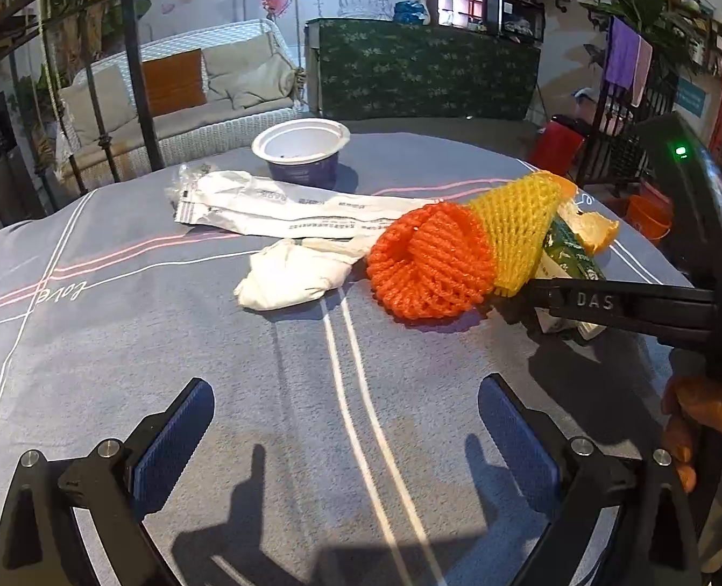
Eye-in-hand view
- How far into the scene is the green-covered counter at 426,69, counting from the camera in centimetres?
= 190.0
- Tell me if the white wicker sofa at 224,128 is farther away than the spot at 472,57.
= no
- If you measured straight from the spot at 349,449 to the red bin at 557,147 with a ruler, what would you get in centimetres?
= 182.4
- How far are the white wicker sofa at 224,128 and the grey-blue tablecloth at 183,332 from each other in centimetres?
= 116.2
- Which is farther from the spot the photo was taken from, the spot at 322,94 or the red bin at 557,147?
= spot at 322,94
